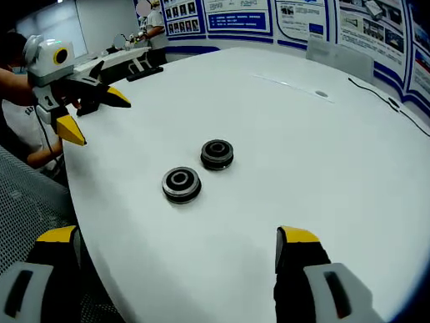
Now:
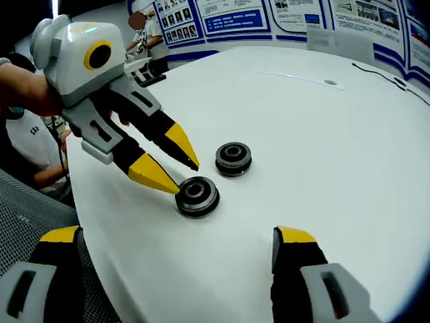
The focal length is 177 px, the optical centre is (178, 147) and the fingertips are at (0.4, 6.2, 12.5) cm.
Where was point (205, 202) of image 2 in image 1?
[188, 189]
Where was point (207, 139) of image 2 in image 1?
[195, 134]
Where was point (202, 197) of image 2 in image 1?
[185, 185]
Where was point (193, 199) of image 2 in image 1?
[177, 185]
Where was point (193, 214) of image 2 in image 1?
[176, 199]
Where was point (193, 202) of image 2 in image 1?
[177, 188]
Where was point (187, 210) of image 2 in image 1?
[171, 195]
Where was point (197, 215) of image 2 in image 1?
[180, 200]
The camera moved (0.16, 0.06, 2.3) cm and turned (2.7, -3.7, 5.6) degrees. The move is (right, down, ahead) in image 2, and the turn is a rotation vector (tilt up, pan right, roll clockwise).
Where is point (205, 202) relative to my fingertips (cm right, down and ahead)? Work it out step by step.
Match in image 1: (188, 189)
Lens distortion: small
With the camera's turn undone = (188, 189) rotated by (-2.7, 3.7, -5.6) degrees = (204, 196)
Parallax in y = 196 − 202 = -6 px, too small to triangulate
Estimated depth ≈ 15.3 cm
Right of the camera ≈ 2.5 cm
Down from the camera ≈ 5.0 cm
From the fingertips = (right, down, depth) − fingertips = (2.5, 5.0, 15.3) − (0.4, 6.2, 12.5) = (2.1, -1.2, 2.8) cm
Is that point where the fingertips would close? no
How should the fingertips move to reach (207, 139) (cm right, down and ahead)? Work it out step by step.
Match in image 1: (195, 134)
Lens distortion: small
With the camera's turn undone = (195, 134) rotated by (-2.7, 3.7, -5.6) degrees = (206, 140)
Parallax in x = 206 − 207 = -1 px, too small to triangulate
Estimated depth ≈ 26.0 cm
Right of the camera ≈ 4.4 cm
Down from the camera ≈ -1.1 cm
From the fingertips = (right, down, depth) − fingertips = (4.4, -1.1, 26.0) − (0.4, 6.2, 12.5) = (4.0, -7.3, 13.5) cm
Is that point where the fingertips would close? no
